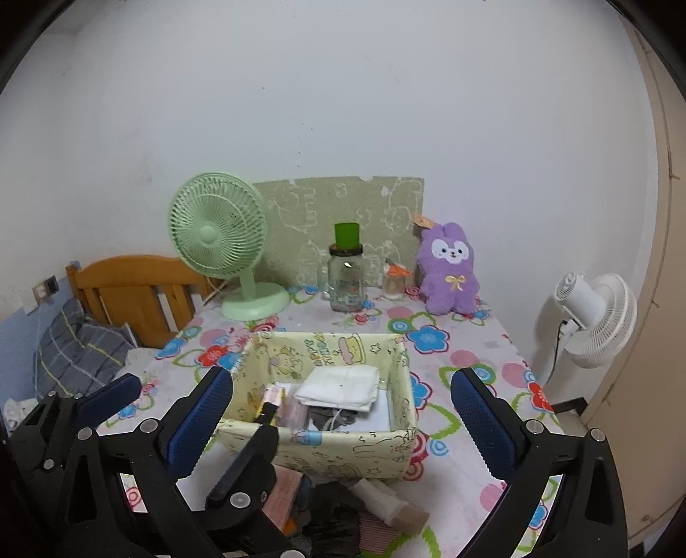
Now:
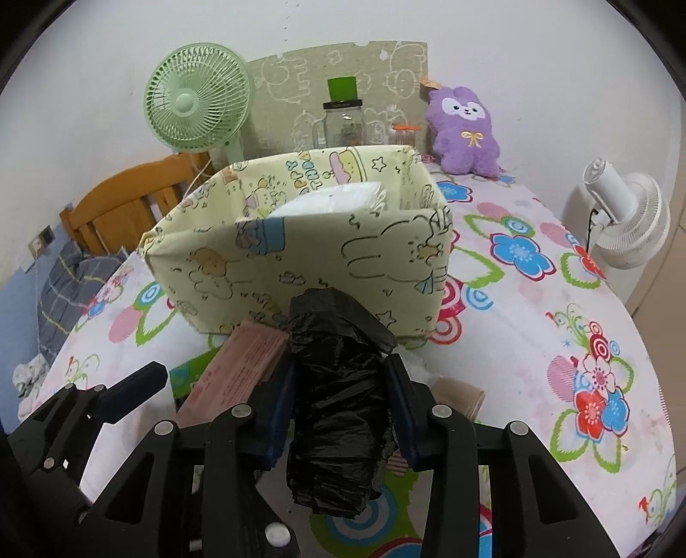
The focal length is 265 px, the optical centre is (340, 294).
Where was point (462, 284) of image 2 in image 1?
[428, 437]
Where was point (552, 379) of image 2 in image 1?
[483, 500]
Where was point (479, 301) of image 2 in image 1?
[438, 449]
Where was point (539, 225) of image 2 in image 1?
[501, 368]
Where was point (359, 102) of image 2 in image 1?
[360, 250]
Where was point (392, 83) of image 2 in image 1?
[389, 220]
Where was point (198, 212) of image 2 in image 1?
[240, 381]
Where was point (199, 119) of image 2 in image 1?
[220, 252]
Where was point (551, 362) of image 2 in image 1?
[484, 488]
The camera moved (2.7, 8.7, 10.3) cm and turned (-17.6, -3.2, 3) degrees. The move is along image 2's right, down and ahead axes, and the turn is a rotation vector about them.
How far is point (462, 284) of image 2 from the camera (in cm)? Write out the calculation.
Match in image 1: (428, 437)
Lens distortion: too large to triangulate
Estimated depth ~ 21.1 cm
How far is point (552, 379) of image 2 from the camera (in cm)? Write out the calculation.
Match in image 1: (483, 500)
Lens distortion: too large to triangulate
Estimated depth ~ 13.4 cm
